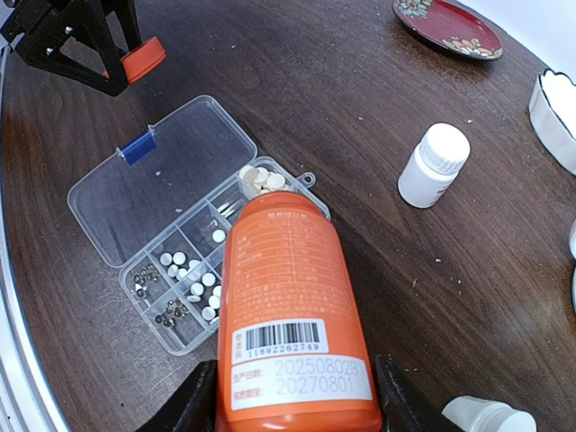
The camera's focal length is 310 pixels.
Depth of pixel <210, 330> from the viewer? 0.157m
Compare the depth of pixel <445, 113> and pixel <364, 316>; which is closer to the camera? pixel <364, 316>
Could you work out the distance between pixel <100, 85> and pixel <112, 135>? 0.068m
Can you tell if pixel <100, 85> is closer to the camera than pixel <499, 224>? True or false? true
